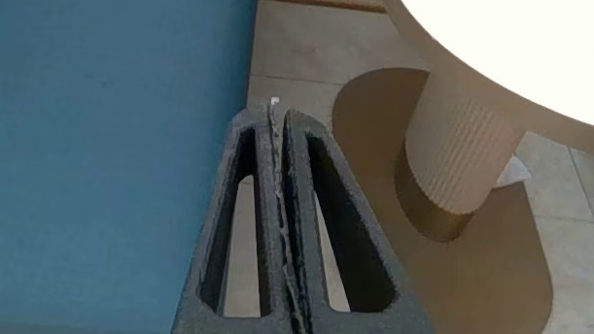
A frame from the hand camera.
**Question:** Which has more distance from the camera: the spot at x=179, y=208 or the spot at x=215, y=29?
**Answer:** The spot at x=215, y=29.

**Question:** Which has more distance from the camera: the spot at x=162, y=207 or the spot at x=208, y=86?
**Answer:** The spot at x=208, y=86.

**Question:** Which has more distance from the camera: the spot at x=20, y=273 or the spot at x=192, y=178?
**Answer:** The spot at x=192, y=178.

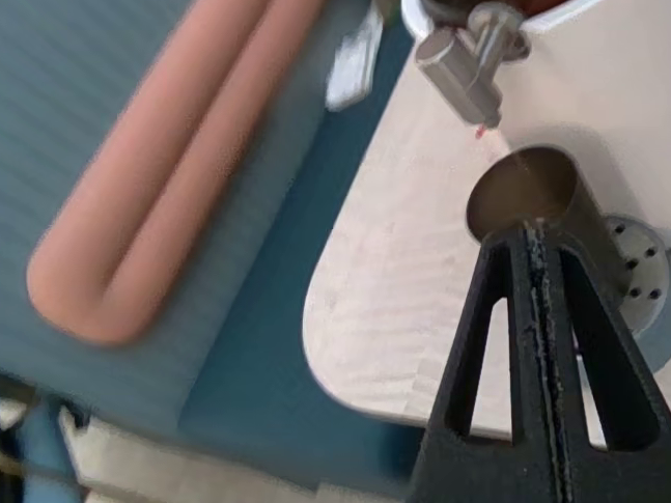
**Question:** Which has more distance from the camera: the spot at x=268, y=339 or the spot at x=350, y=99?
**Answer:** The spot at x=350, y=99.

**Question:** Which has more distance from the camera: the spot at x=665, y=55 or the spot at x=262, y=348?
**Answer:** The spot at x=262, y=348.

**Question:** Which has more distance from the camera: the spot at x=222, y=129 or the spot at x=202, y=497?
**Answer:** The spot at x=202, y=497.

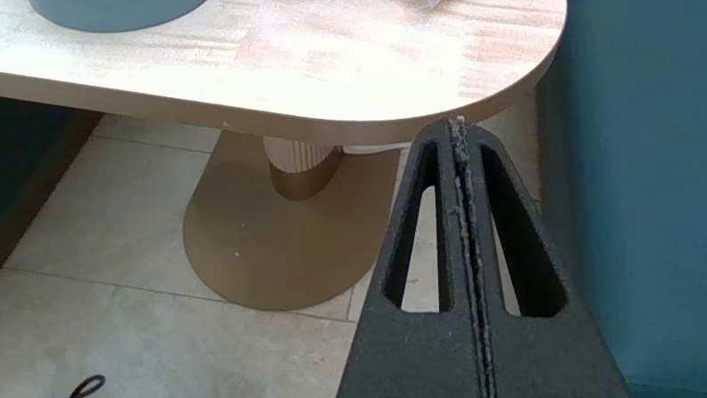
**Question:** Which has more distance from the camera: the spot at x=104, y=20 or the spot at x=613, y=327?
**Answer:** The spot at x=613, y=327.

**Question:** Which has more distance from the camera: the spot at x=242, y=252 or the spot at x=595, y=60?
**Answer:** The spot at x=242, y=252.

**Question:** Which has more distance from the camera: the spot at x=330, y=178 or the spot at x=162, y=85?
**Answer:** The spot at x=330, y=178.

